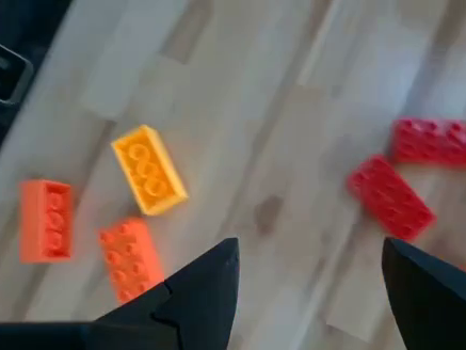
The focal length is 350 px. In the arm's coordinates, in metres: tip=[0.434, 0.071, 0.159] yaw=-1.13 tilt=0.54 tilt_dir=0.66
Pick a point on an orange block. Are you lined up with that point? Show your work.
Orange block: pixel (46, 195)
Spot straight below the gripper: (321, 250)
Gap right in the picture ≈ -0.216 m
Gap up in the picture ≈ 0.042 m
Picture right, in the arm's axes = (cos(yaw), sin(yaw)) = (cos(-1.13), sin(-1.13)) = (0.427, -0.904)
Picture up, in the arm's axes = (-sin(yaw), cos(yaw)) = (0.904, 0.427)
Move = gap right · picture right + gap up · picture up = -0.216 · (0.427, -0.904) + 0.042 · (0.904, 0.427) = (-0.054, 0.213) m
New position = tip + move = (0.434, 0.071) + (-0.054, 0.213) = (0.380, 0.284) m
Length of the move = √((-0.054)² + 0.213²) = 0.220 m
Lined up (within 0.02 m)? 0.220 ≥ 0.02, so no
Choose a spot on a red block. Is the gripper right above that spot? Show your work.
Red block: pixel (392, 202)
Spot straight below the gripper: (321, 250)
Gap right in the picture ≈ 0.052 m
Gap up in the picture ≈ 0.034 m
Picture right, in the arm's axes = (cos(yaw), sin(yaw)) = (cos(-1.13), sin(-1.13)) = (0.427, -0.904)
Picture up, in the arm's axes = (-sin(yaw), cos(yaw)) = (0.904, 0.427)
Move = gap right · picture right + gap up · picture up = 0.052 · (0.427, -0.904) + 0.034 · (0.904, 0.427) = (0.053, -0.032) m
New position = tip + move = (0.434, 0.071) + (0.053, -0.032) = (0.487, 0.039) m
Length of the move = √(0.053² + (-0.032)²) = 0.062 m
Lined up (within 0.02 m)? 0.062 ≥ 0.02, so no
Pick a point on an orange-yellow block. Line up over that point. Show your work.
Orange-yellow block: pixel (141, 150)
Spot straight below the gripper: (321, 250)
Gap right in the picture ≈ -0.140 m
Gap up in the picture ≈ 0.077 m
Picture right, in the arm's axes = (cos(yaw), sin(yaw)) = (cos(-1.13), sin(-1.13)) = (0.427, -0.904)
Picture up, in the arm's axes = (-sin(yaw), cos(yaw)) = (0.904, 0.427)
Move = gap right · picture right + gap up · picture up = -0.140 · (0.427, -0.904) + 0.077 · (0.904, 0.427) = (0.010, 0.159) m
New position = tip + move = (0.434, 0.071) + (0.010, 0.159) = (0.444, 0.230) m
Length of the move = √(0.010² + 0.159²) = 0.159 m
Lined up before the move (within 0.02 m)? 0.159 ≥ 0.02, so no
